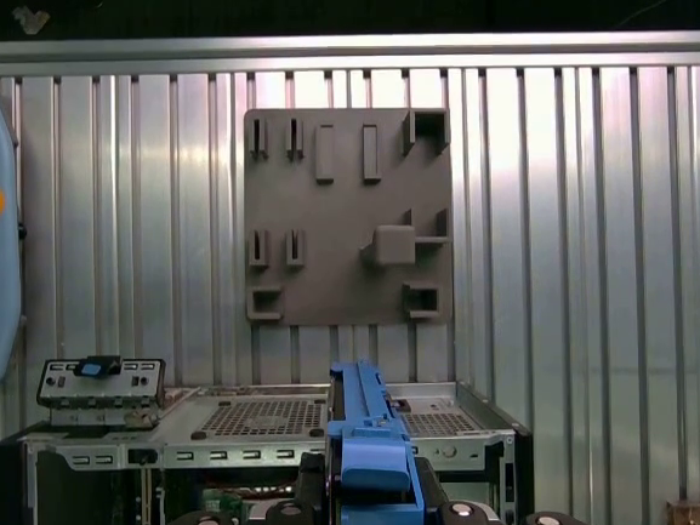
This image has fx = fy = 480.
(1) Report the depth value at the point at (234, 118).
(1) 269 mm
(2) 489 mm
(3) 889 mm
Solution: 2
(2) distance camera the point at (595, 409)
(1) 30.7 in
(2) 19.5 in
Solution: 2
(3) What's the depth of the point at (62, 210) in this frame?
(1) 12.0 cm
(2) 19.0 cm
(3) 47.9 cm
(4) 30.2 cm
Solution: 3
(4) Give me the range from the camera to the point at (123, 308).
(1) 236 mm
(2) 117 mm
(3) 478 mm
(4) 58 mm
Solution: 3
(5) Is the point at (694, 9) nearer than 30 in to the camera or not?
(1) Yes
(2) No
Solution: 2
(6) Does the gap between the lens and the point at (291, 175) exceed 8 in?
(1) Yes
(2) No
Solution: 1
